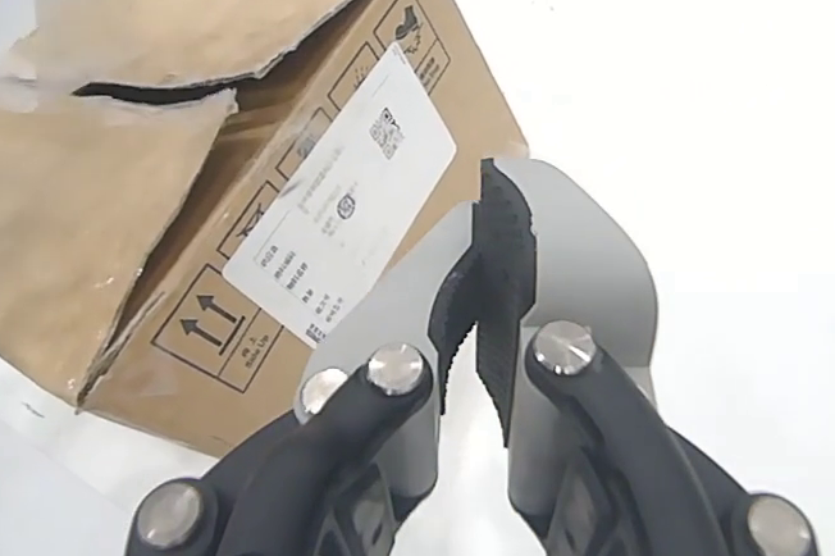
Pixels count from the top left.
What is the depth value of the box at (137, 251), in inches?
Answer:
about 8.4 inches
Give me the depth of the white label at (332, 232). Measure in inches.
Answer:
about 10.6 inches
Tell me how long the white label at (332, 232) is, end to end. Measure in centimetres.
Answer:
about 12.5 centimetres
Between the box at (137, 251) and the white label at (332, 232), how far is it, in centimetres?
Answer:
about 7.8 centimetres
